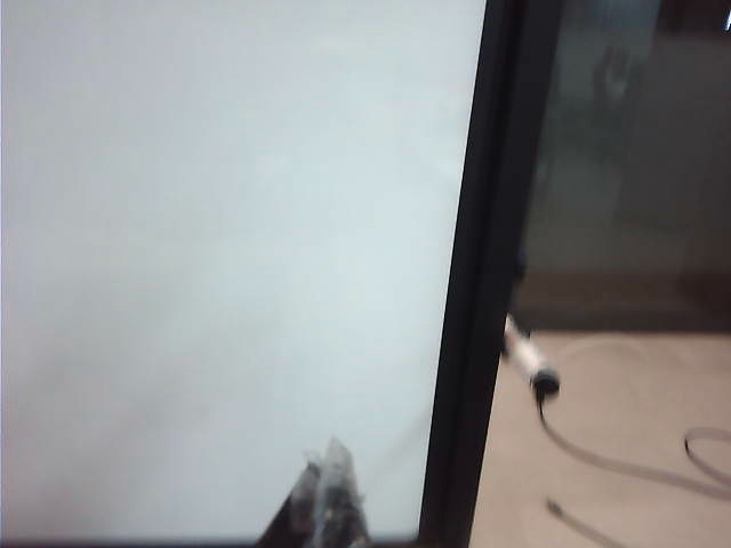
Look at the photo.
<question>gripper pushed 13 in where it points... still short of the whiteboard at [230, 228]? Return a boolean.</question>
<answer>False</answer>
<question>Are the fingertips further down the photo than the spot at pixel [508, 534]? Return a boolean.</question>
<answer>False.</answer>
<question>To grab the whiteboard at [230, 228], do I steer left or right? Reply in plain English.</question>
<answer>In the photo, the whiteboard at [230, 228] is found to the left of the gripper.</answer>
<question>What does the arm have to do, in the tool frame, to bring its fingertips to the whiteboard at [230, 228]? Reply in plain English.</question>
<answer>The TCP reaches the whiteboard at [230, 228] after a tool-frame translation of 3.1 in to the left, 2.2 in down and 8.2 in forward.</answer>
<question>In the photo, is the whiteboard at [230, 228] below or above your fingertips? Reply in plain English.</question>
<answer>In the photo, the whiteboard at [230, 228] is above the fingertips.</answer>
